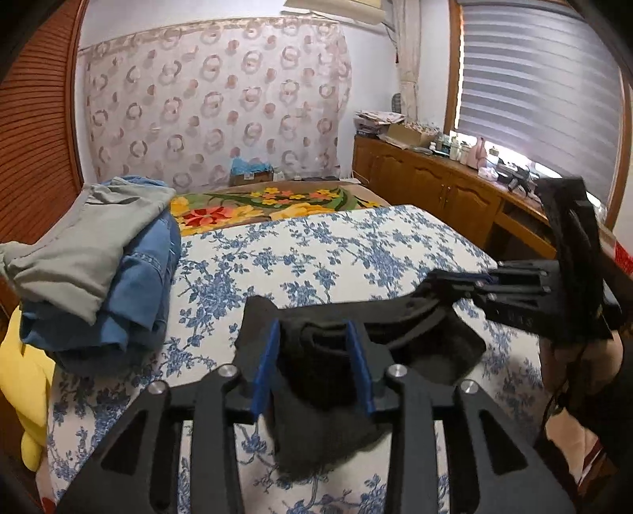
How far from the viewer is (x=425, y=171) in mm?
1450

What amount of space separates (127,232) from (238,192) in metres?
1.179

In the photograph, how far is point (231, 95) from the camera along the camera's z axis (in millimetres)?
1489

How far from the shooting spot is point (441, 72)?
132.9cm

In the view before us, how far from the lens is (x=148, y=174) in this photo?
5.069 feet

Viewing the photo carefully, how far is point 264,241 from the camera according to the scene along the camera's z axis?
361mm

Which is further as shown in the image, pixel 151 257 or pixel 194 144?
pixel 194 144

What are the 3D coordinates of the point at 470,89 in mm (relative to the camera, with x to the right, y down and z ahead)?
(1217, -1353, 1231)

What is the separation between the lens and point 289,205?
3.810 ft

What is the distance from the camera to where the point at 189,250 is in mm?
332

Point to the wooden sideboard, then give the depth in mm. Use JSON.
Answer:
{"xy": [435, 190], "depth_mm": 1407}

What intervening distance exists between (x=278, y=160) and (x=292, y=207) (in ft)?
3.412

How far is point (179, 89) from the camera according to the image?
1279 millimetres

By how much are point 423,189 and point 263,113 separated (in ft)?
4.541

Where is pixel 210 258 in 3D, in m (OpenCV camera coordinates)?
(-0.145, -0.005, 0.316)

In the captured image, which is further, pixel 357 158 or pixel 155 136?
pixel 357 158

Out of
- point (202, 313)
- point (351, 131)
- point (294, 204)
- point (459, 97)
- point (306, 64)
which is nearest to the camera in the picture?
point (202, 313)

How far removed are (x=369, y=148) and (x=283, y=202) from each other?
1.229 metres
